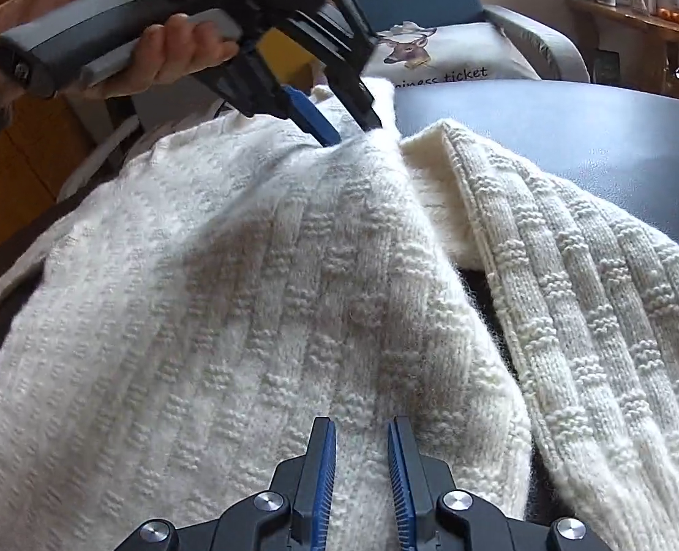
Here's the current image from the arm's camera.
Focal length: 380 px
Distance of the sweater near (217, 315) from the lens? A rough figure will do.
7 inches or so.
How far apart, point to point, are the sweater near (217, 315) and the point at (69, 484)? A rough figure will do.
My estimate is 5 inches.
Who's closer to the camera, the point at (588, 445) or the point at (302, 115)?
The nearer one is the point at (588, 445).
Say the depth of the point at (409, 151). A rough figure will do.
Approximately 9 inches.
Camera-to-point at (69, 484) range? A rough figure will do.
Its depth is about 6 inches.
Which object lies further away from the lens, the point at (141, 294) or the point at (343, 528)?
It's the point at (141, 294).
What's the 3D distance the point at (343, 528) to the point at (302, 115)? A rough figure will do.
roughly 10 inches
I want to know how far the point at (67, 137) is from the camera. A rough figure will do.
53 inches, roughly.
